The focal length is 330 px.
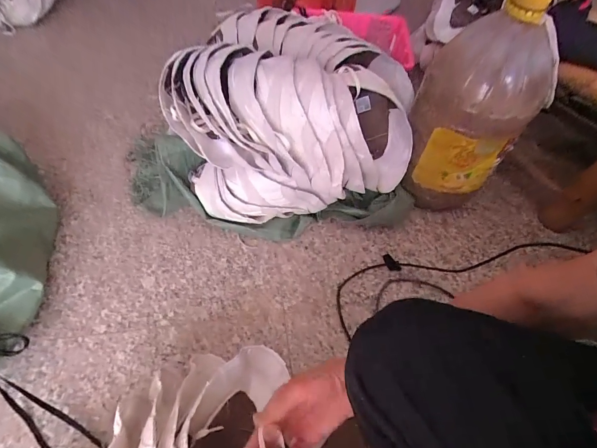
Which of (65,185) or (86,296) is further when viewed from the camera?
(65,185)

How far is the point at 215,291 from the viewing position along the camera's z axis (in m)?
0.60

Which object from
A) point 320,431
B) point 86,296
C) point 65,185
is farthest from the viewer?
point 65,185

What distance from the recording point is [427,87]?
61.0 cm

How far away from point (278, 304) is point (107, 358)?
0.29 meters

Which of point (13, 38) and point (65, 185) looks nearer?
point (65, 185)

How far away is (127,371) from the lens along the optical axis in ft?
1.69

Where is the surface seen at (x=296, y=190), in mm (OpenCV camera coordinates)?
(-3, -65, 631)

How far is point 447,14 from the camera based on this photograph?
99.7 centimetres

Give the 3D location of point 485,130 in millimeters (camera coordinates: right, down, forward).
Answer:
(324, -161, 581)

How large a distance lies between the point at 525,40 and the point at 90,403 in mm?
849

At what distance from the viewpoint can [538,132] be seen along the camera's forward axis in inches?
35.02

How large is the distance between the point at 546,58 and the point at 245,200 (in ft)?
1.75

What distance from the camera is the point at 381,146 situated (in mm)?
673

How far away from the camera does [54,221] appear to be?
2.033ft

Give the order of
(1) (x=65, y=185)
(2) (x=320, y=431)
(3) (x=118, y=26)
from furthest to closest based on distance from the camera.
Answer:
1. (3) (x=118, y=26)
2. (1) (x=65, y=185)
3. (2) (x=320, y=431)

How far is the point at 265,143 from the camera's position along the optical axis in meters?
0.56

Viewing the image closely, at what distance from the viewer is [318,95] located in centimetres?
50.9

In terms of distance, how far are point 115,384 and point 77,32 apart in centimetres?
128.0

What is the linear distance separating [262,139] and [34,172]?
0.46 m

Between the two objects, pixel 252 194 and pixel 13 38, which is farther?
pixel 13 38

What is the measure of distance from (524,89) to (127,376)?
778mm

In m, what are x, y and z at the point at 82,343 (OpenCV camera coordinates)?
(-0.353, 0.195, 0.533)
